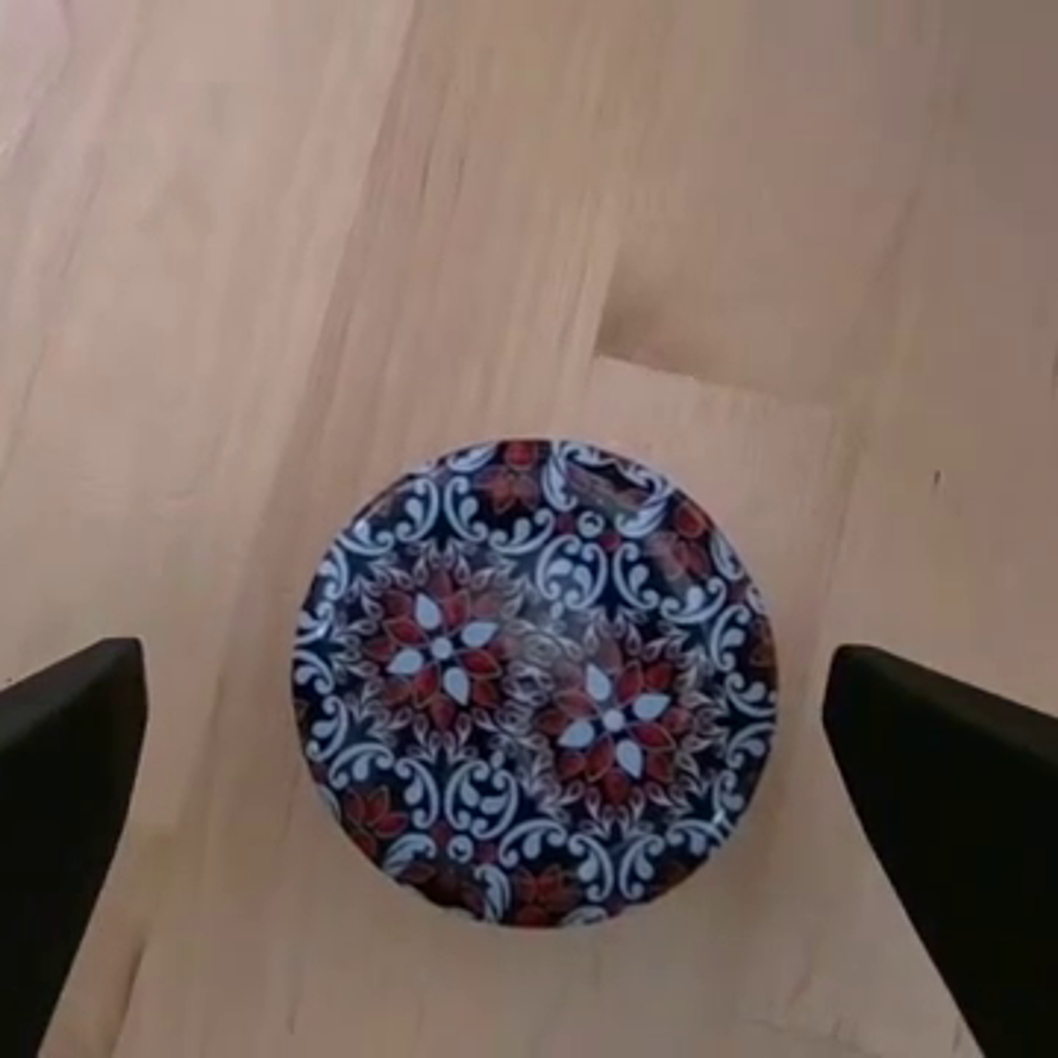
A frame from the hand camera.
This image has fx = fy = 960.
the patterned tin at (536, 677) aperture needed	6.0 cm
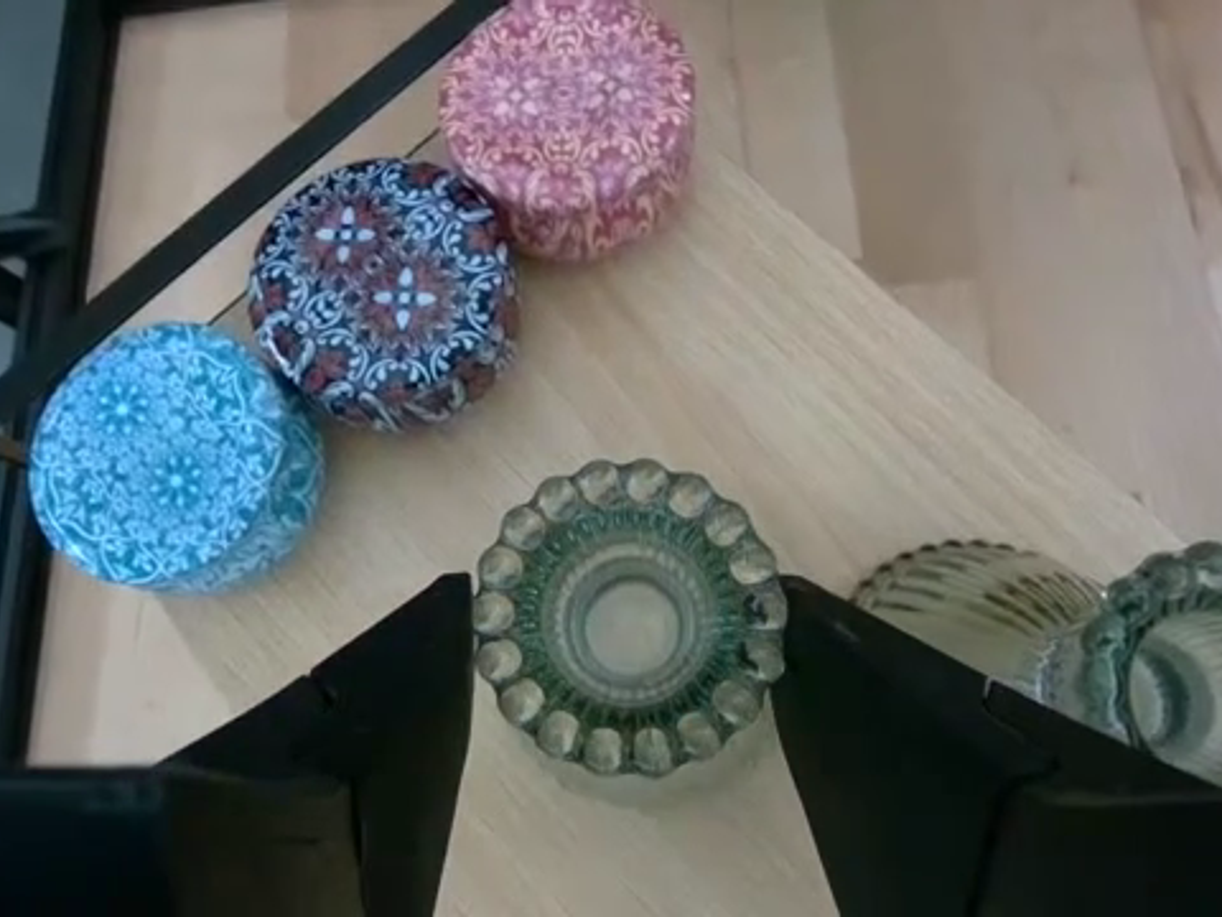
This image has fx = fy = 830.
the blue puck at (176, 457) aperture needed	6.5 cm
